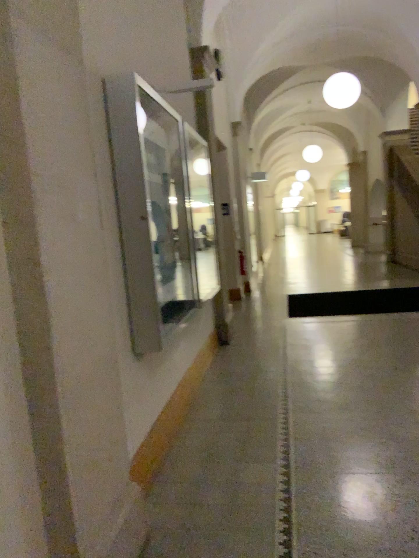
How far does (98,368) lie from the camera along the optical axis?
185cm

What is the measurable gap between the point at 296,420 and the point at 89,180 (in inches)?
85.7

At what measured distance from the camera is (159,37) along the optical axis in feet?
12.0

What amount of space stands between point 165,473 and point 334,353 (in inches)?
95.9

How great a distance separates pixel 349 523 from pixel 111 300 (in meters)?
1.48

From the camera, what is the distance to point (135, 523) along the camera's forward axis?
202 centimetres

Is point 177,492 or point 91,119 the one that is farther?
point 177,492

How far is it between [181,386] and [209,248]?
1.51 m

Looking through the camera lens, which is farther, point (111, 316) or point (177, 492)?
point (177, 492)

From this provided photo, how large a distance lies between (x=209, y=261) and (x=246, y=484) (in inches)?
97.6

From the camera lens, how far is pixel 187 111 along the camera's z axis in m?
4.12

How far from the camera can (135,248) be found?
2477 millimetres

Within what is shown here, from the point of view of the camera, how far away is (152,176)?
2982mm

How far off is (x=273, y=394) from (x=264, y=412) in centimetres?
33

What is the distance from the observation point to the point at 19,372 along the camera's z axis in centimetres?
149

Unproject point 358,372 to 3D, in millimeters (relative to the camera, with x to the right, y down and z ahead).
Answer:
(1271, 851, 3977)

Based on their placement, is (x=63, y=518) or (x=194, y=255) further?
(x=194, y=255)

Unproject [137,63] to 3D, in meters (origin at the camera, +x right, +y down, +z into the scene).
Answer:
(-0.48, -1.42, 3.17)

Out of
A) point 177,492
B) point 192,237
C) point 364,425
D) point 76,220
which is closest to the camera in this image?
point 76,220

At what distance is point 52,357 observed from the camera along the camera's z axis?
1.51 meters

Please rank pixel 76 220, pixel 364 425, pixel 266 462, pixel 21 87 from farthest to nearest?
pixel 364 425, pixel 266 462, pixel 76 220, pixel 21 87

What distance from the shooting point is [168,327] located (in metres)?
3.40

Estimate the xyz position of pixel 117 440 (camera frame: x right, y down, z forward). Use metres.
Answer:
(-0.39, 0.72, 2.00)
